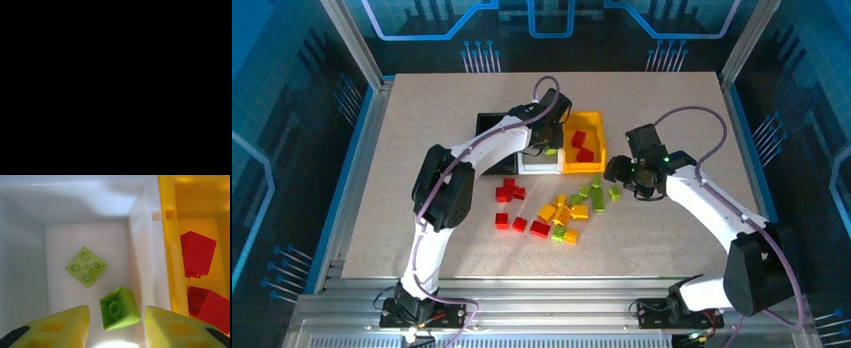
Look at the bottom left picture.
- the white bin @ (x=29, y=265)/the yellow-orange bin @ (x=169, y=247) farther from lens: The white bin.
- distance camera to the lime green brick @ (x=119, y=308): 0.126m.
- the flat green plate @ (x=86, y=269) width, estimated: 0.032m.
